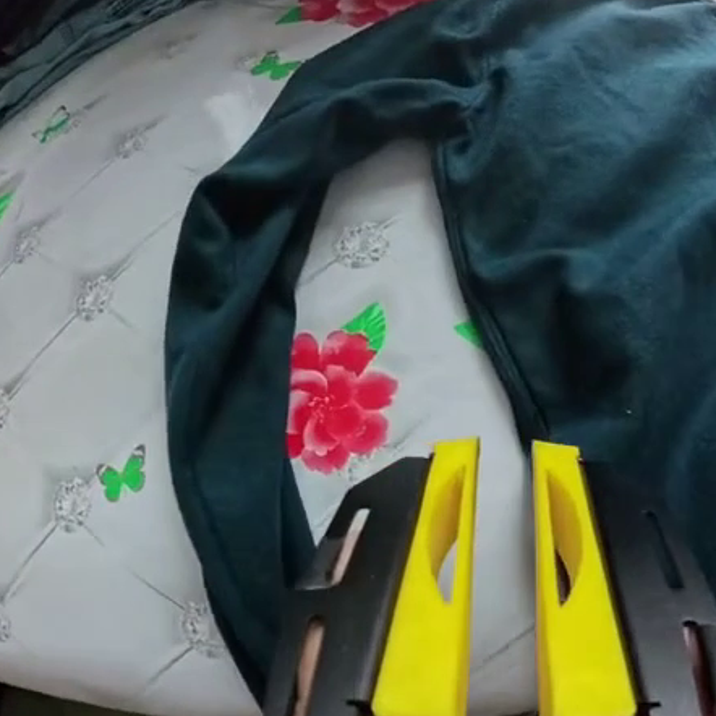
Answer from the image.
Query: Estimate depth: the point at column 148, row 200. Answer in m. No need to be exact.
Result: About 0.34 metres from the camera.
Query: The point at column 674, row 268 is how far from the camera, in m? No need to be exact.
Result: I'd say 0.23 metres.
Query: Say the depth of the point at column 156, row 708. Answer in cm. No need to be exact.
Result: 23 centimetres, roughly.
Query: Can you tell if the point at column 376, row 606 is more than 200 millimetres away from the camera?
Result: No.
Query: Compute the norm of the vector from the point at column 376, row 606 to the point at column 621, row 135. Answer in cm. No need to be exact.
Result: roughly 34 centimetres
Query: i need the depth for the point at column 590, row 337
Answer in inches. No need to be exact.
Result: Close to 9 inches.
